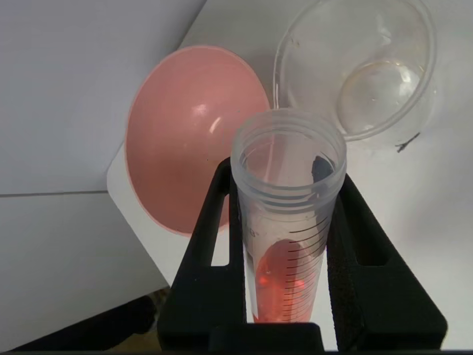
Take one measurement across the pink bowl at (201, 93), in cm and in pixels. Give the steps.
Actual size ≈ 14.8 cm
Opposite edges: (139, 202), (232, 53)
Size in the image = sqrt((232 - 139)^2 + (202 - 53)^2) = 176 px
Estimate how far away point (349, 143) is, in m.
0.268
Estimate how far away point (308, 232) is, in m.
0.103
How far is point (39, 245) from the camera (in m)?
0.429
